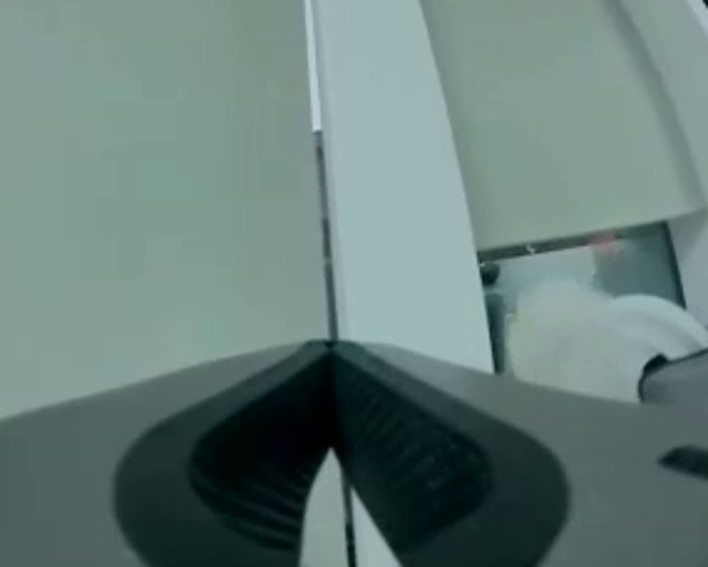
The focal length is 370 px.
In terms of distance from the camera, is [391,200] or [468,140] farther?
[468,140]

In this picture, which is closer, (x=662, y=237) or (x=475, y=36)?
(x=475, y=36)

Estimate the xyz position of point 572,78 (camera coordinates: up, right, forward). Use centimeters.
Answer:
(51.9, 61.6, 83.9)

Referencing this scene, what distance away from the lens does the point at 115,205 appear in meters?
0.67

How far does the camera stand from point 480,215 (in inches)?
30.06

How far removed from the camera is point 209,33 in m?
0.72

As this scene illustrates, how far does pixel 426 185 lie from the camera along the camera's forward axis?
576mm

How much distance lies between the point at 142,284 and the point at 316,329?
0.34 meters

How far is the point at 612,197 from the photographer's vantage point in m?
0.81

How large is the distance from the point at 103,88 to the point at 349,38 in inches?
23.44

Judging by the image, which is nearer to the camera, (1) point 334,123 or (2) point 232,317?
(1) point 334,123

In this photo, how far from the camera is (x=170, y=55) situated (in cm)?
70.8

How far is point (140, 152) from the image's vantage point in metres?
0.69

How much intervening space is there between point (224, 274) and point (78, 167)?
1.344 feet

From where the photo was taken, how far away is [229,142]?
0.71m

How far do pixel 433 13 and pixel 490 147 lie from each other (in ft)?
1.36

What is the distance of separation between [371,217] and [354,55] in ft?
1.02

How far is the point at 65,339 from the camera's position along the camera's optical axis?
64.4cm

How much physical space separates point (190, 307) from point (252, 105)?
0.44 m

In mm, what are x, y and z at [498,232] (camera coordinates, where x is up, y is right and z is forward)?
(96, 302, 765)

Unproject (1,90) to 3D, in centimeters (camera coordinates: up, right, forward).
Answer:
(41.7, -91.8, 64.6)
